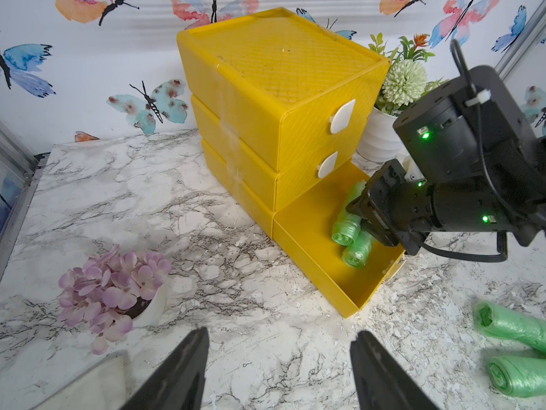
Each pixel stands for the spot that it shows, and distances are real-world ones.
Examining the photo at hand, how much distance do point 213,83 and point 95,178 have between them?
0.329 meters

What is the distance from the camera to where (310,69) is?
0.261 meters

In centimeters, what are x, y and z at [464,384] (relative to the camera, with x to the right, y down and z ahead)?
(24.7, 21.6, 28.5)

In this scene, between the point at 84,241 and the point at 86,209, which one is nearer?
the point at 84,241

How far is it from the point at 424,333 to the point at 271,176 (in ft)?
0.981

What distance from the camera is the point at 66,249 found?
0.363m

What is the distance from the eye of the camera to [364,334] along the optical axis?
3.31 inches

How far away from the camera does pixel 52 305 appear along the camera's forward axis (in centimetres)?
31.7

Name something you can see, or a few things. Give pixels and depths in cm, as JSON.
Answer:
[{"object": "yellow chest", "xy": [266, 70], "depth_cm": 25.4}]

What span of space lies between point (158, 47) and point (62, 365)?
1.532 ft

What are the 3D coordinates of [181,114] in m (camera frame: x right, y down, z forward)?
(-0.203, -0.187, 0.517)

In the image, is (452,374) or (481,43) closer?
(452,374)

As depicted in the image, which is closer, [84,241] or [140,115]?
[84,241]

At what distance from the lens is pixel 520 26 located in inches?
22.05

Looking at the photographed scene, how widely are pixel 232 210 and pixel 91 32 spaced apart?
0.344 m

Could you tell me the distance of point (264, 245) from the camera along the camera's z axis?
0.384 metres

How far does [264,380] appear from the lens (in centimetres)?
28.0

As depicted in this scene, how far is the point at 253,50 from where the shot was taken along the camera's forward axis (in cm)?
28.0
